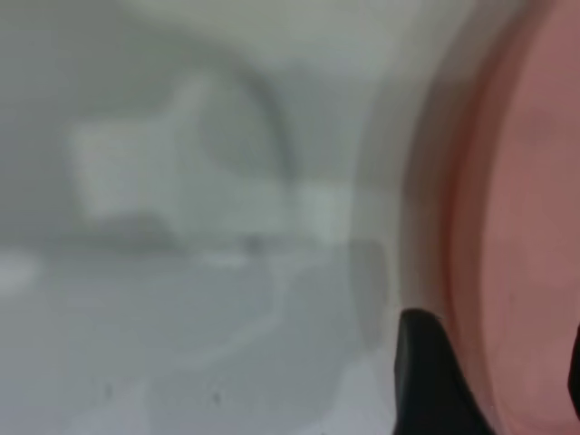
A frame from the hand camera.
Relative to the camera, the surface at (240, 43) sits at a depth of 13.7 centimetres.
The surface at (25, 277) and the surface at (244, 294) sit about 5.2 centimetres from each other.
The segment joining the surface at (154, 51) and the surface at (301, 249) has a length of 6.2 centimetres.
The distance from the camera to the surface at (301, 249) is 15.2 centimetres.
The 3D distance between the surface at (240, 43) and the surface at (247, 165) comes to 3.0 centimetres.
